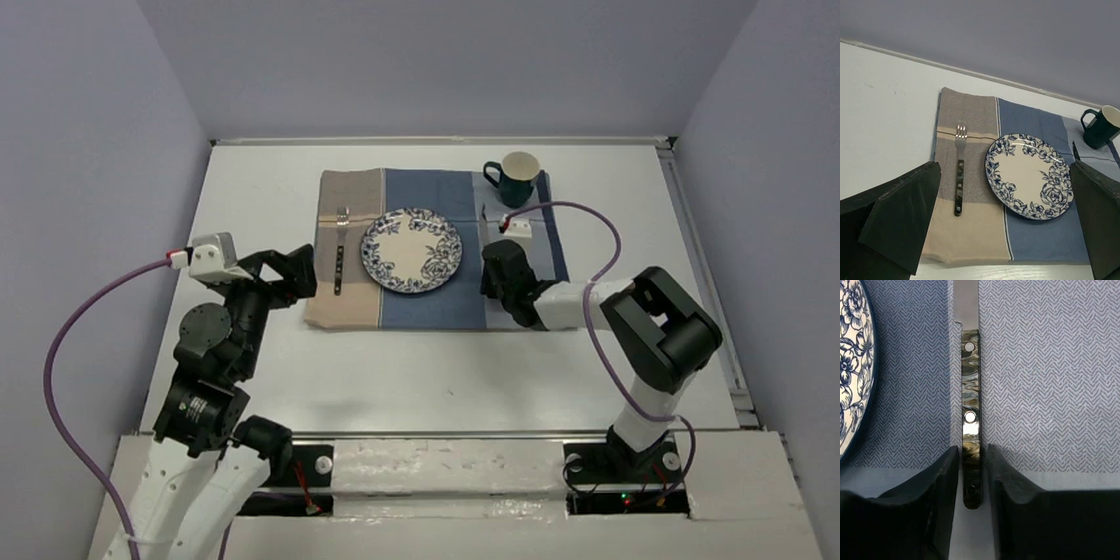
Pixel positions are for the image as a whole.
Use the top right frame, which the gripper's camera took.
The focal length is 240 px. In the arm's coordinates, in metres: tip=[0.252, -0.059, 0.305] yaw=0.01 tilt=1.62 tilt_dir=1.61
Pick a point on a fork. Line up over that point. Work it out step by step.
Fork: at (959, 171)
Where the gripper would land: (940, 272)
Error right in the image ≈ 0.001 m
Error up in the image ≈ 0.176 m
Image right, in the arm's axes = (cos(yaw), sin(yaw)) = (cos(0.01), sin(0.01)) = (1.000, 0.010)
Image up, in the arm's axes = (-sin(yaw), cos(yaw)) = (-0.010, 1.000)
Move = error right × image right + error up × image up = 0.001 × (1.000, 0.010) + 0.176 × (-0.010, 1.000) = (-0.001, 0.176) m
Target = tip + move = (0.252, -0.059) + (-0.001, 0.176) = (0.251, 0.117) m
Distance to move = √((-0.001)² + 0.176²) = 0.176 m
Lined up before the move (within 0.02 m)? 0.176 ≥ 0.02, so no
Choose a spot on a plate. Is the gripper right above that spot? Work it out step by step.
Plate: at (1028, 174)
Where the gripper would land: (940, 272)
Error right in the image ≈ 0.149 m
Error up in the image ≈ 0.207 m
Image right, in the arm's axes = (cos(yaw), sin(yaw)) = (cos(0.01), sin(0.01)) = (1.000, 0.010)
Image up, in the arm's axes = (-sin(yaw), cos(yaw)) = (-0.010, 1.000)
Move = error right × image right + error up × image up = 0.149 × (1.000, 0.010) + 0.207 × (-0.010, 1.000) = (0.147, 0.208) m
Target = tip + move = (0.252, -0.059) + (0.147, 0.208) = (0.399, 0.149) m
Distance to move = √(0.147² + 0.208²) = 0.255 m
Lined up (within 0.02 m)? 0.255 ≥ 0.02, so no
